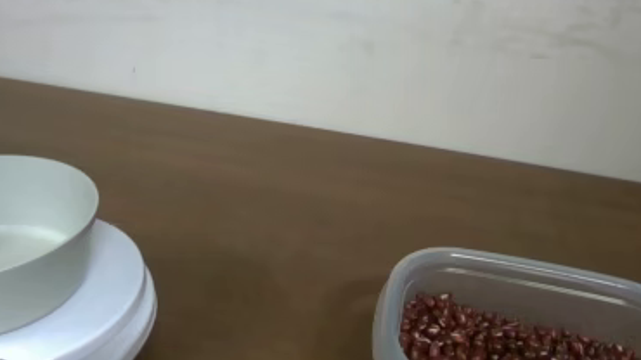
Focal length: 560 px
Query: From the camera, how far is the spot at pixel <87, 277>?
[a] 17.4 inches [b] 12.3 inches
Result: [b] 12.3 inches
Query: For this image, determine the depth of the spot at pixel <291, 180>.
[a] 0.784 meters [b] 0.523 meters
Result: [b] 0.523 meters
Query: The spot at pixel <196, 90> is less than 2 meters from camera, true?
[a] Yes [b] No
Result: [a] Yes
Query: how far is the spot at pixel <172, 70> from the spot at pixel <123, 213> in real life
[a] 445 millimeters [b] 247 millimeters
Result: [b] 247 millimeters
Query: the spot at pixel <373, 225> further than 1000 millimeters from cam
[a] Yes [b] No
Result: [b] No
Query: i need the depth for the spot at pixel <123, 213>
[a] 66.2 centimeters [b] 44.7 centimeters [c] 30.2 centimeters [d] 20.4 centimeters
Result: [b] 44.7 centimeters
